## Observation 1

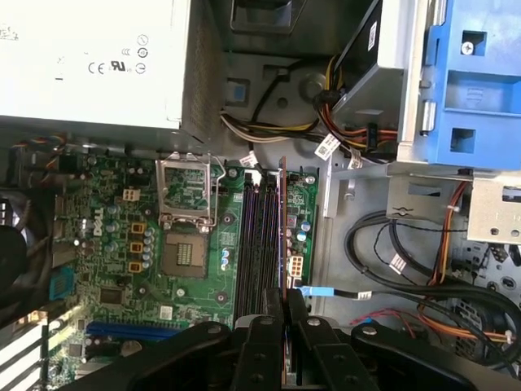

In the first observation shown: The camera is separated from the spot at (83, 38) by 15.5 cm.
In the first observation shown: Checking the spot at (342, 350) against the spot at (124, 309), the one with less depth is the spot at (342, 350).
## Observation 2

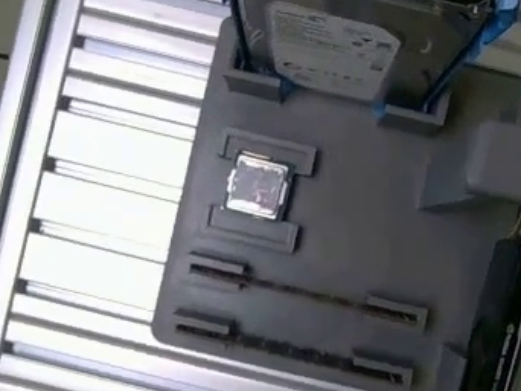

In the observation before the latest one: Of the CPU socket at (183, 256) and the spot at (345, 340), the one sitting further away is the CPU socket at (183, 256).
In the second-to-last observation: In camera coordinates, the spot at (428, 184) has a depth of 25.7 cm.
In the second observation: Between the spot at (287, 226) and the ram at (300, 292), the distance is 4.1 cm.
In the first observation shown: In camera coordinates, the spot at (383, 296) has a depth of 31.5 cm.
